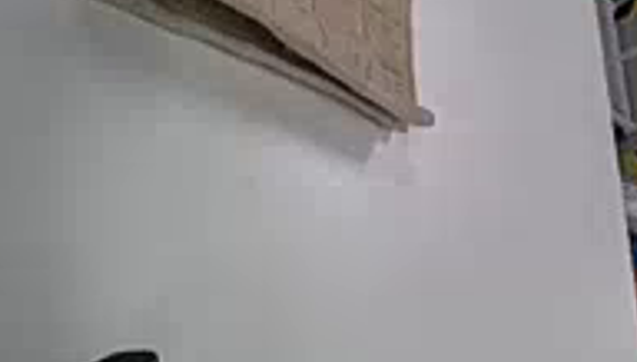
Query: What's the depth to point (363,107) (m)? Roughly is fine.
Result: The distance from the camera to point (363,107) is 0.32 meters.
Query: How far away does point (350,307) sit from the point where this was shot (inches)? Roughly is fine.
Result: Measured from the camera, point (350,307) is 11 inches away.
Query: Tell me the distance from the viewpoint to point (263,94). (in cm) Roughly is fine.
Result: The distance from the camera to point (263,94) is 30 centimeters.
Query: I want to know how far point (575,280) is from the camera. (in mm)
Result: Point (575,280) is at a depth of 397 millimeters.
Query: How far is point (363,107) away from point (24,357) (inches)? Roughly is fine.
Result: Point (24,357) lies at a distance from point (363,107) of about 7 inches.
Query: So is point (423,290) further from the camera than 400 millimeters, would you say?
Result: nope
